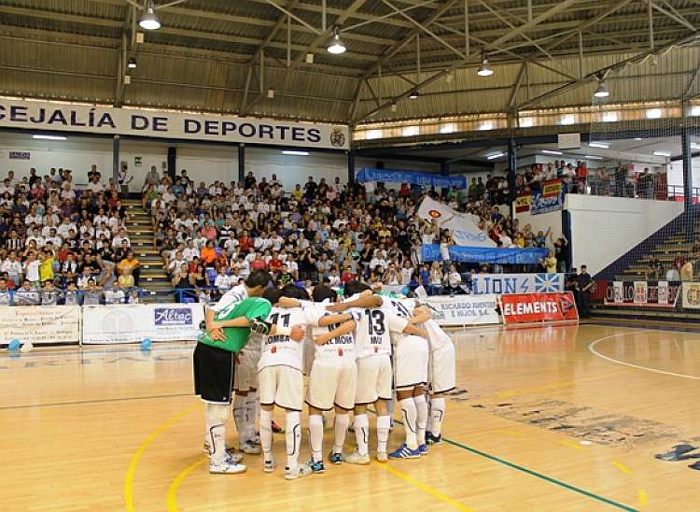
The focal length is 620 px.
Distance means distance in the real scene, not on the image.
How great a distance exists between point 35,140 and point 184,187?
22.4 ft

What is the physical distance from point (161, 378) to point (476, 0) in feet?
54.2

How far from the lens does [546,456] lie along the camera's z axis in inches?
240

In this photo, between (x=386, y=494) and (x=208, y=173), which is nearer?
(x=386, y=494)

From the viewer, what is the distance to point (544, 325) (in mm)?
20375

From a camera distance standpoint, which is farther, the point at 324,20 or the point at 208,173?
the point at 208,173

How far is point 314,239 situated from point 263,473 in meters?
17.9

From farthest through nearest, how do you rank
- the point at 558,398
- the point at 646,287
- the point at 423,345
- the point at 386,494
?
the point at 646,287 > the point at 558,398 > the point at 423,345 > the point at 386,494

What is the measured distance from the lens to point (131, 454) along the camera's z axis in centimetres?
637

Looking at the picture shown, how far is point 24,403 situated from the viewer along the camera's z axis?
29.4ft

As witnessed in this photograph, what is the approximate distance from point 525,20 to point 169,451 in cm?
2013

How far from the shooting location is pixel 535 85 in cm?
2806

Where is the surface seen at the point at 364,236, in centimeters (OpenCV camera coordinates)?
(56, -75, 2408)

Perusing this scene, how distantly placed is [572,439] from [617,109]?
2494 centimetres

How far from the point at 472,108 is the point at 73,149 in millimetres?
17874

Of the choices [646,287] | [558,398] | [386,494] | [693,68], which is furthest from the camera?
[693,68]

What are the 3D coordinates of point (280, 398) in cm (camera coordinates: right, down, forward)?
(-63, 130, 562)

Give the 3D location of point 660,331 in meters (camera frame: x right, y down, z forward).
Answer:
(9.24, 2.24, 18.39)

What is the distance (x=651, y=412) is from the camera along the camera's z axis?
7.90 metres

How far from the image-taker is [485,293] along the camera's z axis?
20938 mm

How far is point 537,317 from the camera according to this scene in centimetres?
2117

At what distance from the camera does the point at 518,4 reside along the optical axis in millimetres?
21953

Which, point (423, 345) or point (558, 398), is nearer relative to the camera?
point (423, 345)
